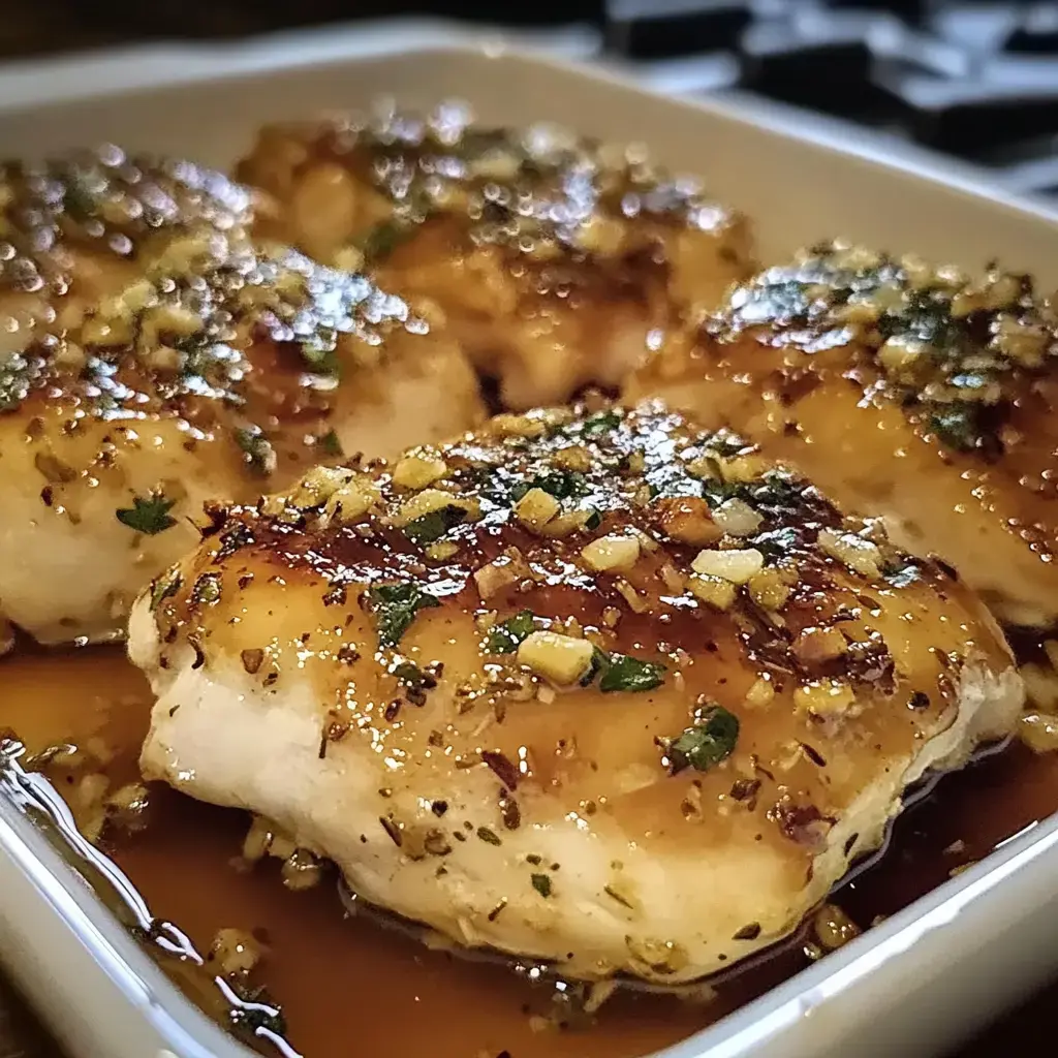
As seen in the photo, which lies farther from the camera: point (607, 594) or point (720, 383)?
point (720, 383)

As seen in the photo, which lies farther from the camera: point (1043, 726) or the glazed chicken fillet at (568, 684)?
point (1043, 726)

Report the depth value at the chopped garlic piece at (557, 656).
268 mm

quick q: point (569, 462) under 700 mm from the cam?
yes

